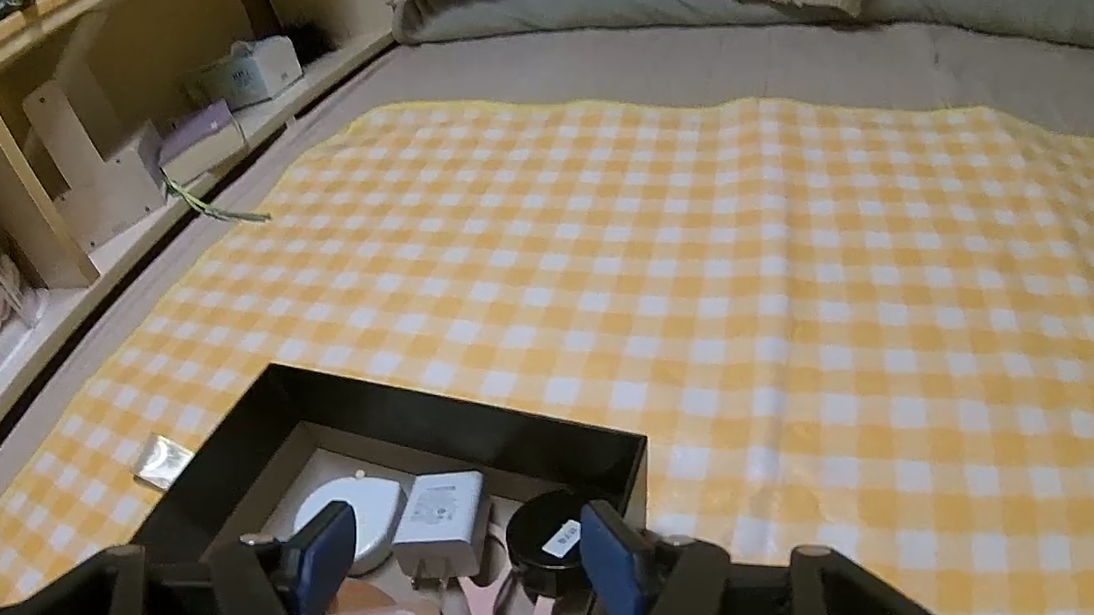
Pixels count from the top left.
Q1. From the camera, which is not to the left of the other, the shiny foil strip or the white charger?
A1. the white charger

Q2. Pushing the white round tape leftward: does that bring it nearer the image centre?
A2. no

Q3. Using clock directions with 12 straight ahead, is the white round tape nearer 9 o'clock or 3 o'clock for someone behind the camera facing the same way?
A3. 9 o'clock

Q4. For a grab at the centre of this view, which way would the grab be too far relative to the shiny foil strip, right or left?
A4. right

